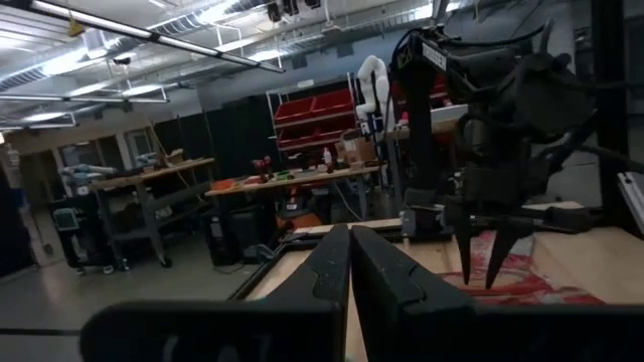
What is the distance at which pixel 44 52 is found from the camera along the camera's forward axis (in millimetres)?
4136

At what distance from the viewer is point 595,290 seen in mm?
499

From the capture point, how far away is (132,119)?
5.49m

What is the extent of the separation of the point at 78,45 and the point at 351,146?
12.206 feet

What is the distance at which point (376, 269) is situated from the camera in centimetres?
7.4

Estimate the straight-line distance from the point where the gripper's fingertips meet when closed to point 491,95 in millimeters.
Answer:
336

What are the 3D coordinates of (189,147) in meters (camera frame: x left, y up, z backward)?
(2.168, 0.592, -5.237)

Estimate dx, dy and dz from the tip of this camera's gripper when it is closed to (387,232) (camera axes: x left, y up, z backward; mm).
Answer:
(-165, -115, -784)

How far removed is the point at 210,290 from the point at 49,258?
11.766ft

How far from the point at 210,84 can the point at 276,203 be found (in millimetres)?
3132

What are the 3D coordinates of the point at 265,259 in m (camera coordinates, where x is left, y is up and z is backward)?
(0.159, -0.205, -0.877)

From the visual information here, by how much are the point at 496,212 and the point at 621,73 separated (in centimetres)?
49.2

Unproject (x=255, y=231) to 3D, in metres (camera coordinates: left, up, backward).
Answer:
(0.735, -0.509, -3.466)

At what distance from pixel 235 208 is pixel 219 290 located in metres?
0.98

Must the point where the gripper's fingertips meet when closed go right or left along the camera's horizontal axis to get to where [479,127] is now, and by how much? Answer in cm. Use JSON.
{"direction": "right", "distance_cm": 17.0}

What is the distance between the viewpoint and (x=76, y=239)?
13.352 feet

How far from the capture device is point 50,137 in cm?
529.0

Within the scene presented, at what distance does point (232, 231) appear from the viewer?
11.679 ft

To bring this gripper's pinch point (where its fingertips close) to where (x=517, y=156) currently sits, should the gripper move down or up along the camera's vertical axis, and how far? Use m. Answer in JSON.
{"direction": "up", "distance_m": 0.049}

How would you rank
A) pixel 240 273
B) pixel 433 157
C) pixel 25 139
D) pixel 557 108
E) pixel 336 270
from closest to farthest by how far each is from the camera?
1. pixel 336 270
2. pixel 557 108
3. pixel 433 157
4. pixel 240 273
5. pixel 25 139

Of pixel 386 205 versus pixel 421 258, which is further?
pixel 386 205

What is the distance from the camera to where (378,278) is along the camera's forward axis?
2.90 inches

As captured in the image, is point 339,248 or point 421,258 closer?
point 339,248

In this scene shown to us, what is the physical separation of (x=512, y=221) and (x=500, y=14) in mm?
5602

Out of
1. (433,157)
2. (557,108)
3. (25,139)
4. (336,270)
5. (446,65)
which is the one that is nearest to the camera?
(336,270)

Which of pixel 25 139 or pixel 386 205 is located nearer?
pixel 386 205

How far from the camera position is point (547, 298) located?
0.50 m
